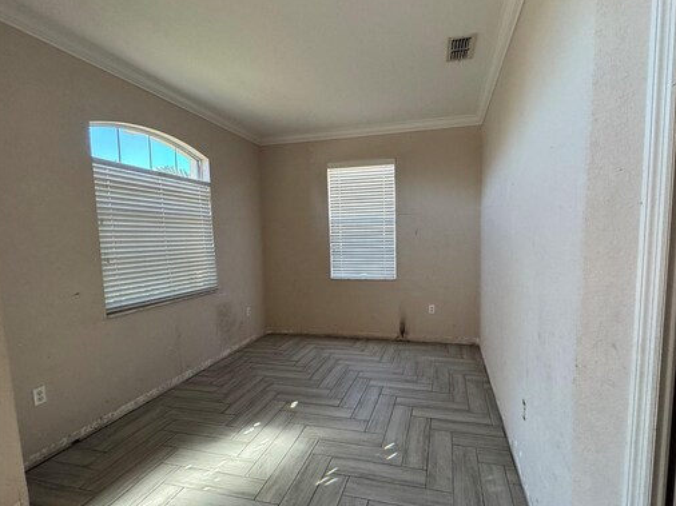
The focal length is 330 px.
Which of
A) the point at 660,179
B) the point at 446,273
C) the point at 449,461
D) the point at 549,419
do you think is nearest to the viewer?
the point at 660,179

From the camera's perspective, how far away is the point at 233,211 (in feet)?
13.4

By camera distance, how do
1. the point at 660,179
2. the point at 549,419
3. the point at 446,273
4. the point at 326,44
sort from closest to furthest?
1. the point at 660,179
2. the point at 549,419
3. the point at 326,44
4. the point at 446,273

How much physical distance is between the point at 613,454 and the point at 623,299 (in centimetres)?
47

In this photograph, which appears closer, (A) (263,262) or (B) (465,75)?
(B) (465,75)

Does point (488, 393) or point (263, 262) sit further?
point (263, 262)

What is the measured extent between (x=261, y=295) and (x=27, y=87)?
302cm

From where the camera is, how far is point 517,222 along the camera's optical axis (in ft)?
6.25

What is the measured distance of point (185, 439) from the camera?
2.25 metres

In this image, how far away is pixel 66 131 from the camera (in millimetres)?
2367

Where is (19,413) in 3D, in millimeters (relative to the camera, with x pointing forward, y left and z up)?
(2028, 1857, -951)

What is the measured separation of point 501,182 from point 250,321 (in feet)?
10.9

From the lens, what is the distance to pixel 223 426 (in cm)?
240

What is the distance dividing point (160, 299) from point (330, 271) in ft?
6.76

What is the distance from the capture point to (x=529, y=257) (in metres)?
1.62

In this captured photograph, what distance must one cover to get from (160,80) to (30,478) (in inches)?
114

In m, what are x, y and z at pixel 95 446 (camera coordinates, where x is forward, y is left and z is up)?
(2.22, 1.58, -1.28)

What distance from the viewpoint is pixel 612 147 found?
0.90m

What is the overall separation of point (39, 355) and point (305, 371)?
6.58 feet

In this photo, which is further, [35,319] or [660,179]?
[35,319]

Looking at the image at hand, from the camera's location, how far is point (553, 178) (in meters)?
1.26

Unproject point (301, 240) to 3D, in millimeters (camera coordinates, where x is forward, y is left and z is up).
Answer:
(4560, 474, 141)

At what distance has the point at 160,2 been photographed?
1.99m
